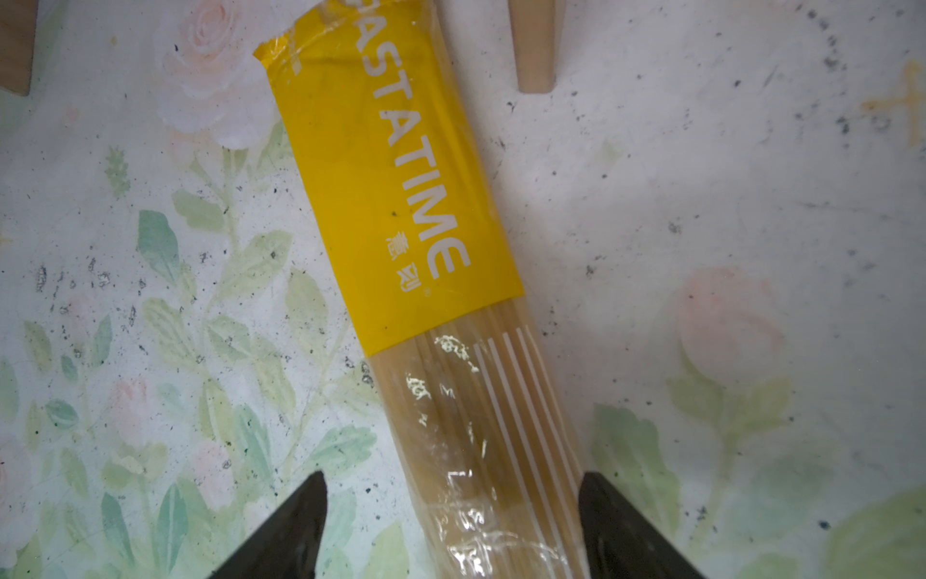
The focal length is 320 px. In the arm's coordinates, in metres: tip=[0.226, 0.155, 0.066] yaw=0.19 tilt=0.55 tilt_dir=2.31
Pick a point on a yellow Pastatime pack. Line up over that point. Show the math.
Yellow Pastatime pack: pixel (358, 67)
Going straight down, the gripper lands at: (470, 456)
Gap right in the picture ≈ -0.050 m
Gap up in the picture ≈ 0.144 m
Picture right, in the arm's axes = (cos(yaw), sin(yaw)) = (cos(0.19), sin(0.19)) = (0.982, 0.189)
Picture up, in the arm's axes = (-sin(yaw), cos(yaw)) = (-0.189, 0.982)
Move = gap right * picture right + gap up * picture up = -0.050 * (0.982, 0.189) + 0.144 * (-0.189, 0.982) = (-0.076, 0.132) m
Goal = tip + move = (0.226, 0.155) + (-0.076, 0.132) = (0.150, 0.287) m
Distance to move = sqrt((-0.076)^2 + 0.132^2) = 0.152 m
Lined up to begin with (within 0.02 m)? 0.152 >= 0.02, so no
